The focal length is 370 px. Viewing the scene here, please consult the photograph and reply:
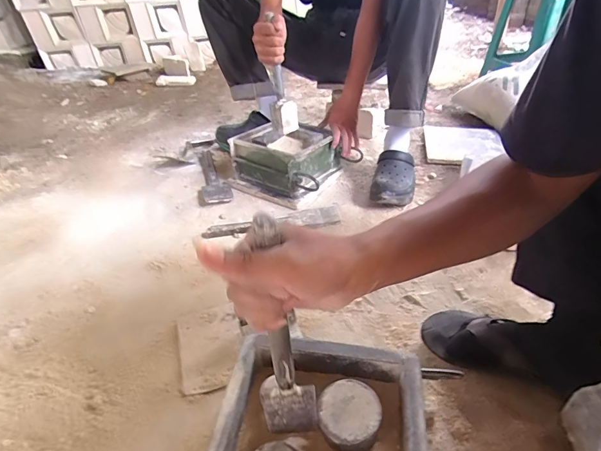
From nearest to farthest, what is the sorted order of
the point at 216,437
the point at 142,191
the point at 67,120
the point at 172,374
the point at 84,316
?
the point at 216,437, the point at 172,374, the point at 84,316, the point at 142,191, the point at 67,120

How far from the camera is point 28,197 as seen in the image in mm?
1042

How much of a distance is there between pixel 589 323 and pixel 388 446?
1.104 feet

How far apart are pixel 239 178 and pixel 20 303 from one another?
56.1 centimetres

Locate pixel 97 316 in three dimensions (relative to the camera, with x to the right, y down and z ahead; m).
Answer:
(-0.381, 0.172, 0.716)

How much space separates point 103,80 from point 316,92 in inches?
41.78

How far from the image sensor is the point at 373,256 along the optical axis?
0.284m

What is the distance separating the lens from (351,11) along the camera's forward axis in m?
1.104

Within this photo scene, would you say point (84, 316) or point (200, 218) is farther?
point (200, 218)

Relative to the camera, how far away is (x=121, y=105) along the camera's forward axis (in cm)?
167.1

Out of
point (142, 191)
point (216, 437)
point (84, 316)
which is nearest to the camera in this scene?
point (216, 437)

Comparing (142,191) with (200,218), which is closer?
(200,218)

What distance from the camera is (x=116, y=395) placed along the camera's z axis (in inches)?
23.13

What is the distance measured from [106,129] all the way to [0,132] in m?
0.356

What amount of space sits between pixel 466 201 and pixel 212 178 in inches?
32.49

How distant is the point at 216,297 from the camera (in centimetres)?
73.2

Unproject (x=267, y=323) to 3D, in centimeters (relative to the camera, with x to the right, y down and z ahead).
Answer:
(-2.5, 7.5, 28.4)

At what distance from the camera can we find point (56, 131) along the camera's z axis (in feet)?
4.784

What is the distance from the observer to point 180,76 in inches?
81.54

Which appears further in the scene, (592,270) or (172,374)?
(172,374)

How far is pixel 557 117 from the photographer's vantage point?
1.021ft

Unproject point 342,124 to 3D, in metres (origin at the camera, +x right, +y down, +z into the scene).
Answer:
(0.120, -0.287, 1.042)

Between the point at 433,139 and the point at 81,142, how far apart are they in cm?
124.2
